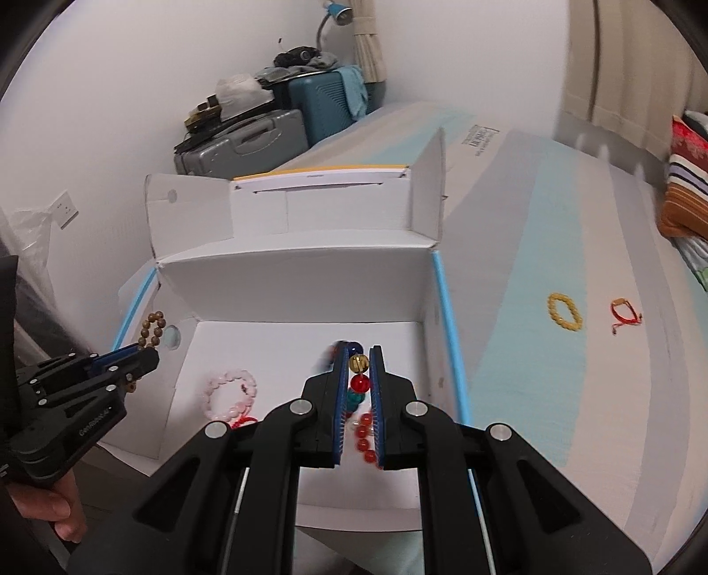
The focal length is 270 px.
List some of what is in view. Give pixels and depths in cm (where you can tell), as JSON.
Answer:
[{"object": "pale pink bead bracelet", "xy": [230, 394]}, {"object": "red cord bracelet", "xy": [625, 314]}, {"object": "yellow bead bracelet", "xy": [564, 312]}, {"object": "striped bed", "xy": [553, 248], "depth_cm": 42.3}]

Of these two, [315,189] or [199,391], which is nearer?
[199,391]

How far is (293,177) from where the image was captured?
1.490 ft

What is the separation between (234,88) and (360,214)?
2.246 ft

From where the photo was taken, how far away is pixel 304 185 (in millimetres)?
457

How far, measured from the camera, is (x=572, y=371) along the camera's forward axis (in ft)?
0.851

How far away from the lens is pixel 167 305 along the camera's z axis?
0.292m

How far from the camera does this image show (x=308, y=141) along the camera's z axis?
3.073 ft

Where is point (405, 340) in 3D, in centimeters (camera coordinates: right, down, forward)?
(5.2, 6.2, 32.1)

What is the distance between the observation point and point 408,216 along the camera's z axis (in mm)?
465

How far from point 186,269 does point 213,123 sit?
0.706 meters

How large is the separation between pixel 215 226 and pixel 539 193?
739 millimetres

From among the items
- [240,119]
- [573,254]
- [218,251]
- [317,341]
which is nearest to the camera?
[218,251]

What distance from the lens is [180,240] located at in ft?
1.053

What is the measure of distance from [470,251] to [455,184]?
260 millimetres

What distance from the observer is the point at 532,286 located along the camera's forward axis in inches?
14.26

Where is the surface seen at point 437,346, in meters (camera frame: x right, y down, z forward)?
(0.067, 0.052, 0.233)

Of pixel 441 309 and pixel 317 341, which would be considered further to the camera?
pixel 317 341
